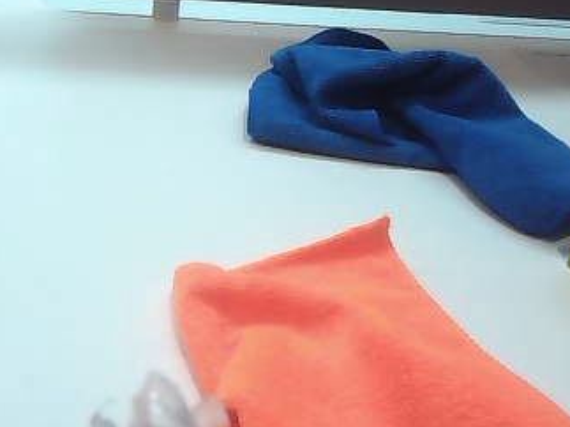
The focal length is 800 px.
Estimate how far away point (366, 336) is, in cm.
32.0
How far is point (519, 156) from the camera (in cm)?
46.4
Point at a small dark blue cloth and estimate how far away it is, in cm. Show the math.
Position in the image: (343, 96)
Endpoints: (413, 164), (450, 52)
Span in the image = √((450 − 413)² + (164 − 52)²) = 118 px
Actual span ≈ 7.9 cm
Depth = focal length × actual span / span in the image = 800 × 7.9 / 118 = 53.6 cm
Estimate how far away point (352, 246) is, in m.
0.393
